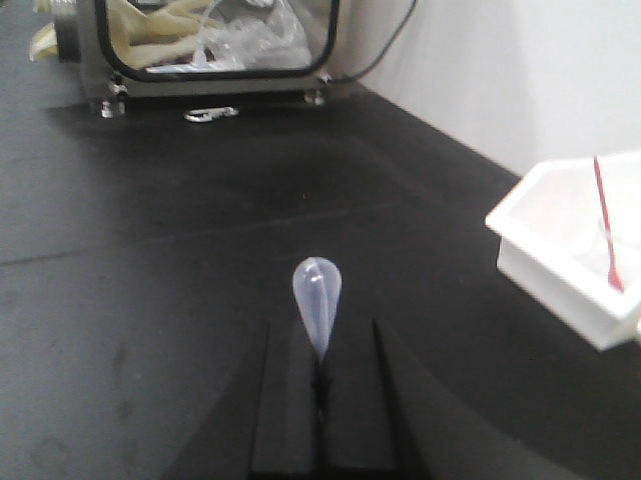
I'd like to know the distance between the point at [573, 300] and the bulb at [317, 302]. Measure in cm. Just about 40.4cm.
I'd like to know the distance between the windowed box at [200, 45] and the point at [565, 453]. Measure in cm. Just about 79.5cm.
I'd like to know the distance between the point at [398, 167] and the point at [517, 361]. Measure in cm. Just about 39.2cm.
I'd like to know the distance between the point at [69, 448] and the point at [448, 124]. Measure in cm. Just about 75.5cm.
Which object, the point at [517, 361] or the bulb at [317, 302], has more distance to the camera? The more distant is the point at [517, 361].
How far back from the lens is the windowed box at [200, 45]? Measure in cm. The camera is 86.2cm from the windowed box at [200, 45].
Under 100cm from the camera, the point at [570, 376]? yes
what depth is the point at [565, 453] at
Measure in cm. Around 34.6cm.
